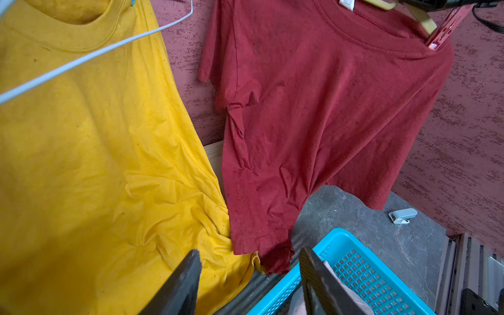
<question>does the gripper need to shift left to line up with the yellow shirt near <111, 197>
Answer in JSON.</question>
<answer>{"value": true}</answer>
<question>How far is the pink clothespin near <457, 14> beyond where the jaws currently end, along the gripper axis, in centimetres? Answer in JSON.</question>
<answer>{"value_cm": 23.6}</answer>
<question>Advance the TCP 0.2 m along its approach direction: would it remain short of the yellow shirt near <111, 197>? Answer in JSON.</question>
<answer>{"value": false}</answer>
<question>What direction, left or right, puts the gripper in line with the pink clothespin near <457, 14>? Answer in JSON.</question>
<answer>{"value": "right"}</answer>
